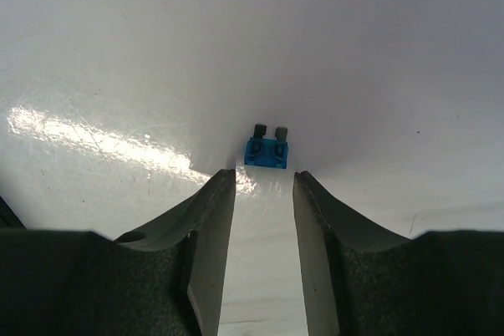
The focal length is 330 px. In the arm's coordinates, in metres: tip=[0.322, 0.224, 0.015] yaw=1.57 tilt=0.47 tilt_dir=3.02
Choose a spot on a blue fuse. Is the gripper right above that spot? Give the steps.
Blue fuse: at (264, 152)
Where the gripper would land: (257, 177)
Offset right in the picture ≈ 0.003 m
Offset up in the picture ≈ 0.014 m
Picture right, in the arm's axes = (cos(yaw), sin(yaw)) = (cos(1.57), sin(1.57)) = (0.001, 1.000)
Picture up, in the arm's axes = (-sin(yaw), cos(yaw)) = (-1.000, 0.001)
Move = offset right · picture right + offset up · picture up = 0.003 · (0.001, 1.000) + 0.014 · (-1.000, 0.001) = (-0.014, 0.003) m
New position = tip + move = (0.322, 0.224) + (-0.014, 0.003) = (0.308, 0.227) m
Distance to move = √((-0.014)² + 0.003²) = 0.014 m
Lined up (within 0.02 m)? 0.014 < 0.02, so yes
